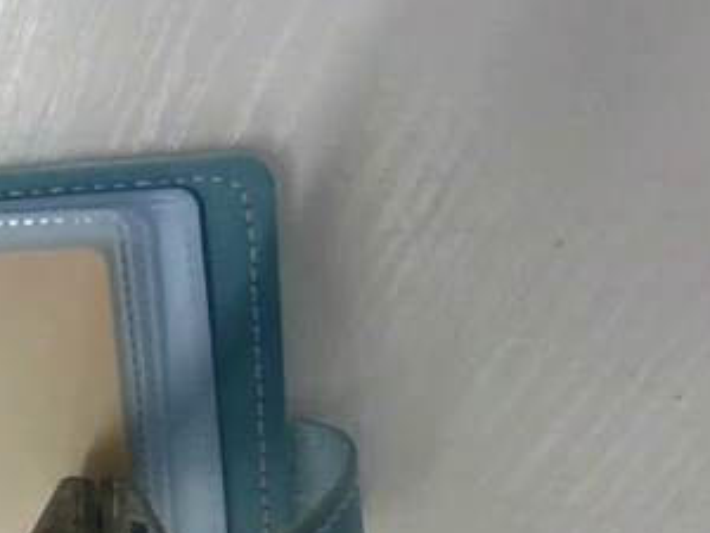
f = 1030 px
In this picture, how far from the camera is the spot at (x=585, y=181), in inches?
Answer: 6.1 in
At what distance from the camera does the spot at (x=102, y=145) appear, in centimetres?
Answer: 14.5 cm
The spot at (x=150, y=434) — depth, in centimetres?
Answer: 14.7 cm
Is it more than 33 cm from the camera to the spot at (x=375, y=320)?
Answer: no
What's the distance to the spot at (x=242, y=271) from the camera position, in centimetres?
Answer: 14.5 cm
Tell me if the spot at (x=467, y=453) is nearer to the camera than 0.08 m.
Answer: no
